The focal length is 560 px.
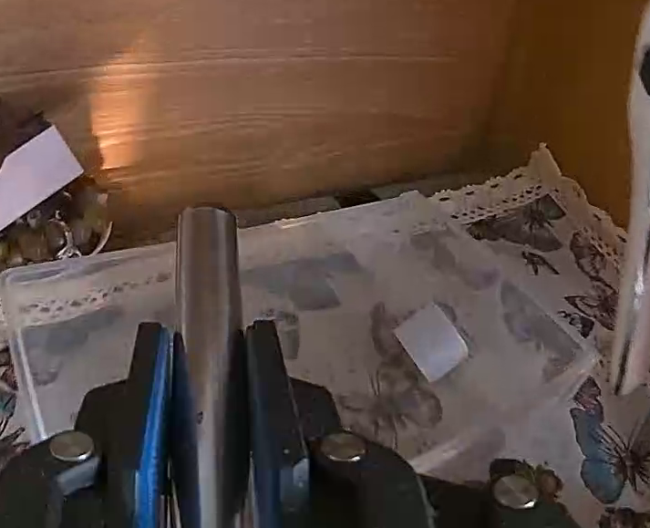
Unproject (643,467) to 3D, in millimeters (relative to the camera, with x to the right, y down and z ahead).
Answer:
(206, 130, 295)

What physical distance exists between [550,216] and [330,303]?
25.9 cm

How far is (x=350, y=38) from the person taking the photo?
41.7cm

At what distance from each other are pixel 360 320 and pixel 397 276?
5.8cm

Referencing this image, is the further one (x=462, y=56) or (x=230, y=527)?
(x=462, y=56)

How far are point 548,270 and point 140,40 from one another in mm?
362

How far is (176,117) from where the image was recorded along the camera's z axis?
1.243 feet

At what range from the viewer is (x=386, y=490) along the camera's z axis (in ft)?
0.236

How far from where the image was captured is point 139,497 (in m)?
0.071

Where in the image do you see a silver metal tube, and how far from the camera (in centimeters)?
(211, 339), 11.4 centimeters

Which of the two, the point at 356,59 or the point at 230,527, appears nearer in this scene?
the point at 230,527

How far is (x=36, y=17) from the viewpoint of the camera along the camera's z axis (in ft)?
0.924

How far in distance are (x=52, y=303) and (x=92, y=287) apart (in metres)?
0.027

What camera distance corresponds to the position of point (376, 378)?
1.066 ft

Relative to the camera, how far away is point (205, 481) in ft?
0.309

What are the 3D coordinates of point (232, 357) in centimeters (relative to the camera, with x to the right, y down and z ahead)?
(-1.9, 2.0, 11.4)

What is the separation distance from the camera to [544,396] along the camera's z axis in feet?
1.105

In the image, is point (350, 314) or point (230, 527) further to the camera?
point (350, 314)

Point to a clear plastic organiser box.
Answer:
(393,330)
